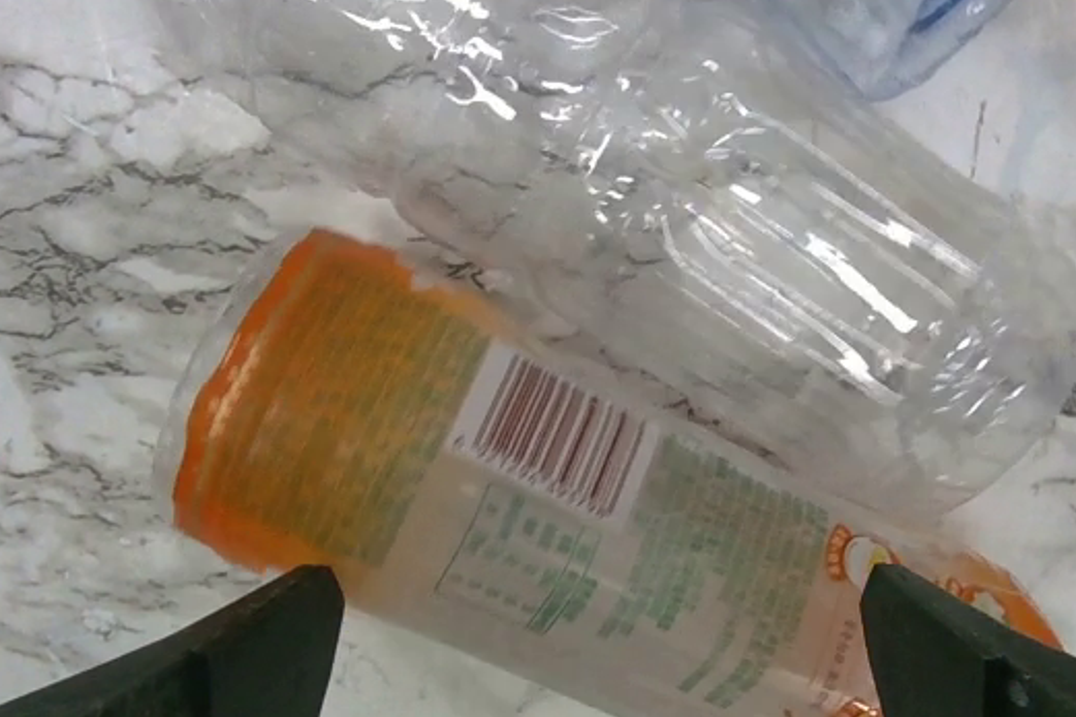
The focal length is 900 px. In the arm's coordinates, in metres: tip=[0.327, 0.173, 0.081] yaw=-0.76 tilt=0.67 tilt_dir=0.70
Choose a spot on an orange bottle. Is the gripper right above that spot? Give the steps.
Orange bottle: pixel (535, 521)
Going straight down, the gripper lands at: (593, 572)
Error right in the image: about -0.010 m
Error up in the image: about 0.009 m
Image right, in the arm's axes = (cos(yaw), sin(yaw)) = (cos(-0.76), sin(-0.76)) = (0.725, -0.689)
Image up, in the arm's axes = (-sin(yaw), cos(yaw)) = (0.689, 0.725)
Move = error right * image right + error up * image up = -0.010 * (0.725, -0.689) + 0.009 * (0.689, 0.725) = (-0.001, 0.013) m
New position = tip + move = (0.327, 0.173) + (-0.001, 0.013) = (0.326, 0.186) m
Distance to move = sqrt((-0.001)^2 + 0.013^2) = 0.013 m
Lined up (within 0.02 m)? 0.013 < 0.02, so yes
